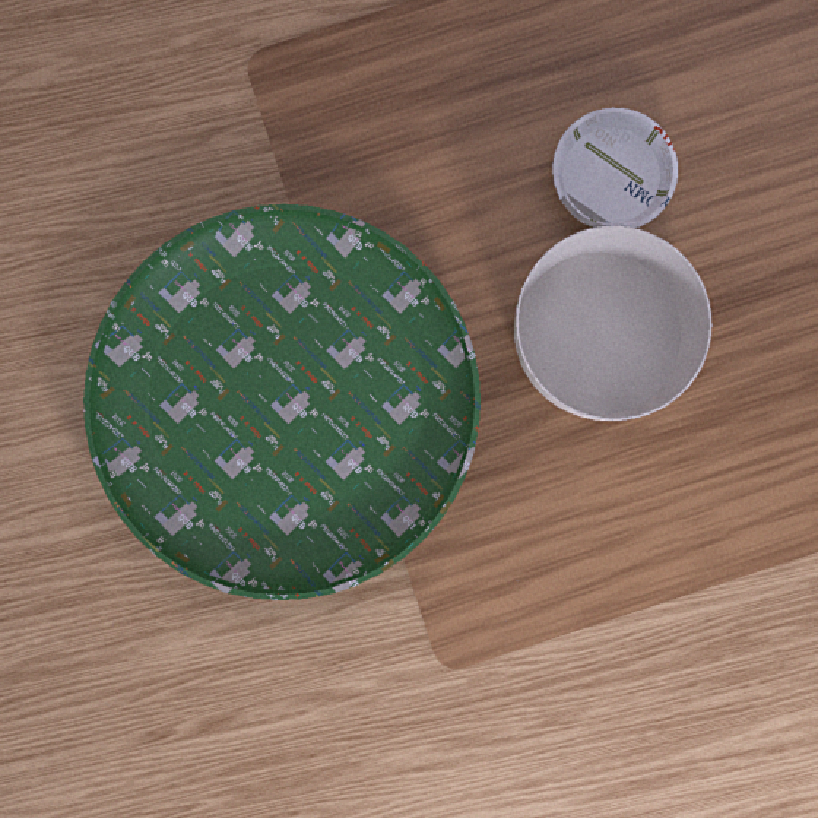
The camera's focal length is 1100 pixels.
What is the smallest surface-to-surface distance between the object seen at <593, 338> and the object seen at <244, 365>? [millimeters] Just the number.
26
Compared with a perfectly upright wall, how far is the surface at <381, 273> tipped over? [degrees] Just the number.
63
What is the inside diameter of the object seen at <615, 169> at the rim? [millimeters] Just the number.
74
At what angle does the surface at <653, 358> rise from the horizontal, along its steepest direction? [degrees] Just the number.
0
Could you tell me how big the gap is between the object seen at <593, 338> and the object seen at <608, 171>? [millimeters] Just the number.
9
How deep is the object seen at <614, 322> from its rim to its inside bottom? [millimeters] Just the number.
52
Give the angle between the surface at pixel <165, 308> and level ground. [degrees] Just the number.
24
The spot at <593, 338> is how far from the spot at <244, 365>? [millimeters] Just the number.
227
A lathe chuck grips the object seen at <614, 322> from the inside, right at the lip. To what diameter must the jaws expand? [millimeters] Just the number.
115
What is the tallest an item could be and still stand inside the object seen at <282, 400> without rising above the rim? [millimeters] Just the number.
24
